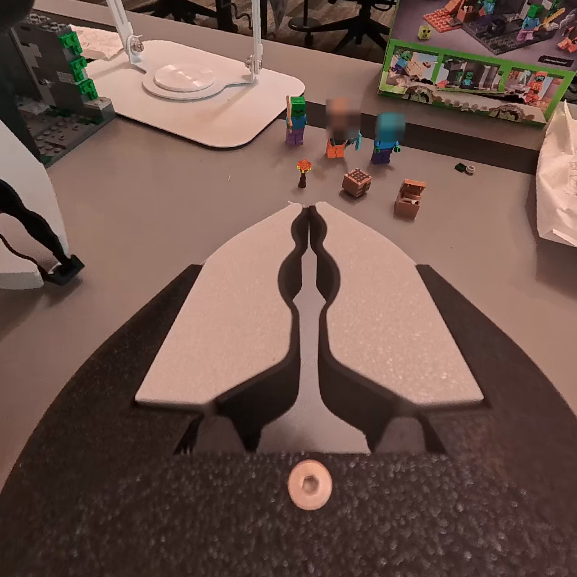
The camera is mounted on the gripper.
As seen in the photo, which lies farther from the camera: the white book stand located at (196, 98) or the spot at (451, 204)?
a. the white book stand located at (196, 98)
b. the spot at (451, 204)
a
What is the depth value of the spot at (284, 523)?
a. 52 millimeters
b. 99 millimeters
a
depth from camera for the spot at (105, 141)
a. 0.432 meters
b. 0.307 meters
b
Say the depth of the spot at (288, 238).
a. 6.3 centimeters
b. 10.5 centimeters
b
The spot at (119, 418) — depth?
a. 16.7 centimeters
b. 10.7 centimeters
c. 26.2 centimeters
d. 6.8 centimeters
d
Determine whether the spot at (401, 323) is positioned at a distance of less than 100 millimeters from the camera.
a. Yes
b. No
a
